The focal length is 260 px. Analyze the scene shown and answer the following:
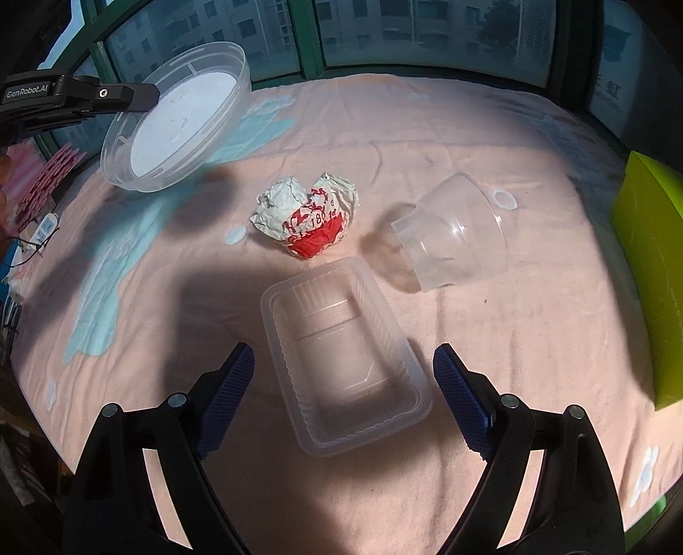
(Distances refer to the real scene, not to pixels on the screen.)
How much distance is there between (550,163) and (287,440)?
14.25 inches

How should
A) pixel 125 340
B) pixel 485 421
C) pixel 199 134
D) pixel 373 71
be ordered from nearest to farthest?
pixel 485 421 → pixel 199 134 → pixel 125 340 → pixel 373 71

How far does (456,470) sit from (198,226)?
266mm

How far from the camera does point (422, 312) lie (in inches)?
5.66

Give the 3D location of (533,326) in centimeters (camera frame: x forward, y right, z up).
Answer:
(12.6, 11.4, -3.0)

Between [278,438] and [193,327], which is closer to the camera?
[278,438]

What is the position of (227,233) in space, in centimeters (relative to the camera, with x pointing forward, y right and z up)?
(20.3, -9.7, 3.6)

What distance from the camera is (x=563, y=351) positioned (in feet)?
0.369

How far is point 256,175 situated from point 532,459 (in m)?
0.317

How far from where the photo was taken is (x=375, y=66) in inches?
17.38

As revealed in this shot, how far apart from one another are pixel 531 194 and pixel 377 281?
0.173 m

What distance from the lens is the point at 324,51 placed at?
0.421 m

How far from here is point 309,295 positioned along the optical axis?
0.524 feet

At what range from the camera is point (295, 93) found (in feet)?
1.327

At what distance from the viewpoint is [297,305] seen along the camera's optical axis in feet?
0.514

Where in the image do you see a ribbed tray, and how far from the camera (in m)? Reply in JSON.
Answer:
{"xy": [342, 359], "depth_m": 0.135}

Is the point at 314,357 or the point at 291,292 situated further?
the point at 291,292

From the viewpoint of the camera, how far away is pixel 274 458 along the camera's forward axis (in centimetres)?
10.7
